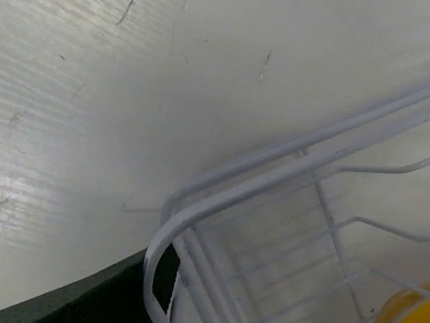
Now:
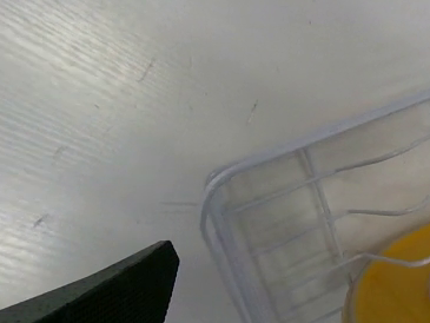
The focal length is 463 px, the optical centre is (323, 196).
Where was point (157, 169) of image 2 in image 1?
[145, 139]
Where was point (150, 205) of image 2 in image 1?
[138, 185]
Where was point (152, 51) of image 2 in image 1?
out of view
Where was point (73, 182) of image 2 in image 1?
[38, 157]
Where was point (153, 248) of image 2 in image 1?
on the gripper
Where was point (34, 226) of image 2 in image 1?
out of view
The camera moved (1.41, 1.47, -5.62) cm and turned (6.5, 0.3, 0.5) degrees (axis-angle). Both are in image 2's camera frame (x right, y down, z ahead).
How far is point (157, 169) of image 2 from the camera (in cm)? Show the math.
In image 1: (145, 139)
Lens distortion: small
Corrected for the turn = (145, 139) rotated by (-6.5, -0.3, -0.5) degrees = (143, 193)
Disparity in y = 193 - 169 = 24 px
Pixels from centre = 193 - 196 = -3 px
Depth = (focal length * move down - pixels from centre * move ahead) / disparity = (463 * 1.47 - (-3) * (-5.62)) / 24 = (680.61 - 16.86) / 24 = 663.75 / 24 = 27.7 cm
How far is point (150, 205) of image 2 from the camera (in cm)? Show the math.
In image 1: (138, 185)
Lens distortion: small
Corrected for the turn = (138, 185) rotated by (-6.5, -0.3, -0.5) degrees = (135, 239)
Disparity in y = 239 - 205 = 34 px
Pixels from centre = 239 - 196 = 43 px
Depth = (focal length * move down - pixels from centre * move ahead) / disparity = (463 * 1.47 - 43 * (-5.62)) / 34 = (680.61 - (-241.66)) / 34 = 922.27 / 34 = 27.1 cm
